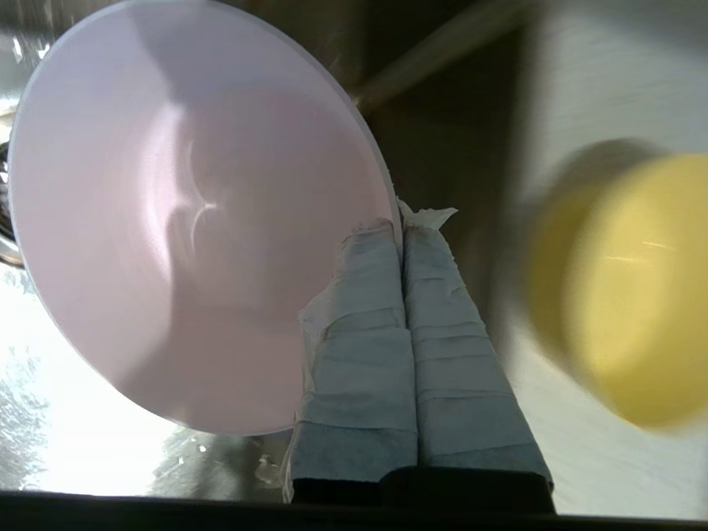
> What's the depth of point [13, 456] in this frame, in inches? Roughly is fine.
14 in
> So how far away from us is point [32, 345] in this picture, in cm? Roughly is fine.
36 cm
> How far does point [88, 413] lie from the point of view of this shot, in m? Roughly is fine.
0.37 m
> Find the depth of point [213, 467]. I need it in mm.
392 mm
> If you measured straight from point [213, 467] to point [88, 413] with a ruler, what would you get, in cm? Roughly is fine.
11 cm
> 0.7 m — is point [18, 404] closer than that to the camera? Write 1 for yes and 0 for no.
1
